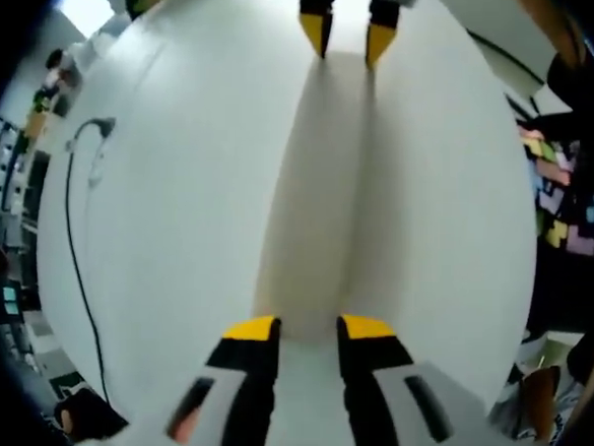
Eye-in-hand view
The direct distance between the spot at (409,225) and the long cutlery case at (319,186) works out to 3 inches.
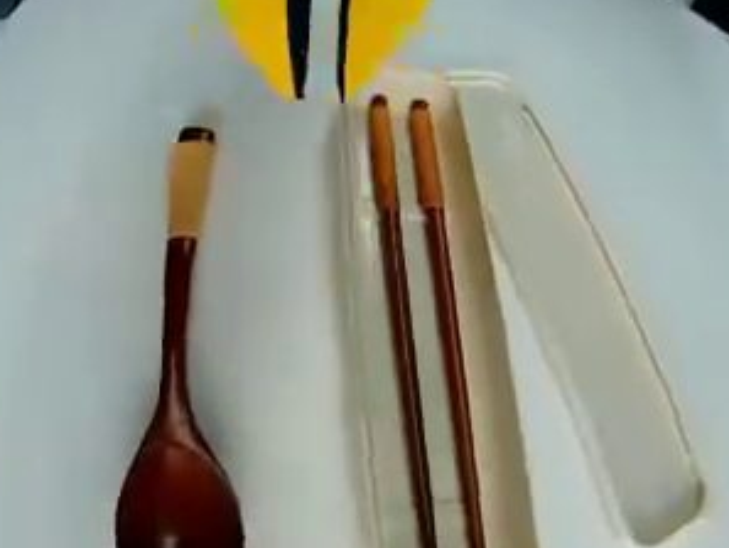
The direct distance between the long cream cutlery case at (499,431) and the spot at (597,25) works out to 13 inches.
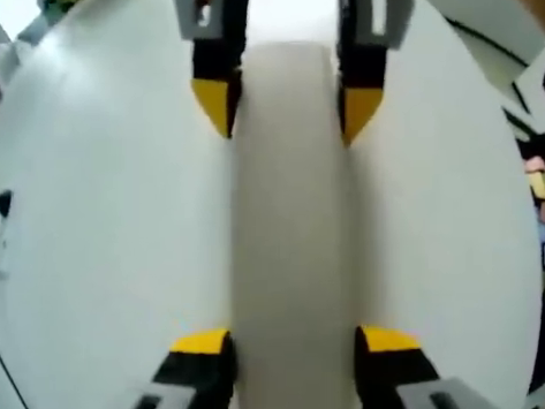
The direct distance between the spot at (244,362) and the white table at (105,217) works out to 5 inches.
